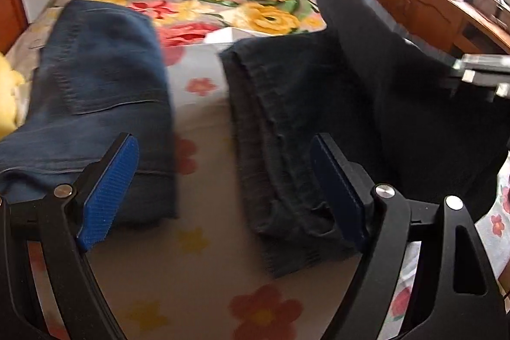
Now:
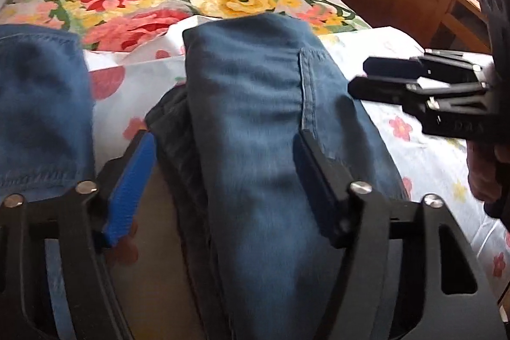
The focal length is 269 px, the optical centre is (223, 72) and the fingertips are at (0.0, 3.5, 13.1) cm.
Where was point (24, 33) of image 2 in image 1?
[110, 8]
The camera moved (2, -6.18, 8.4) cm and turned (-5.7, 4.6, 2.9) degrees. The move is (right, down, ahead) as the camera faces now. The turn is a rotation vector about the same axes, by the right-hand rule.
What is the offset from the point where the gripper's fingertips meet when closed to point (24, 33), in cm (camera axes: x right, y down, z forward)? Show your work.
Same point in image 1: (110, 8)
Lens distortion: too large to triangulate
Estimated depth ~ 19.5 cm
Right of the camera ~ -18.3 cm
Down from the camera ~ -3.5 cm
From the fingertips = (right, down, depth) - fingertips = (-18.3, -3.5, 19.5) - (0.0, 3.5, 13.1) = (-18.3, -7.0, 6.4) cm
Would closing now pinch that exact spot? no
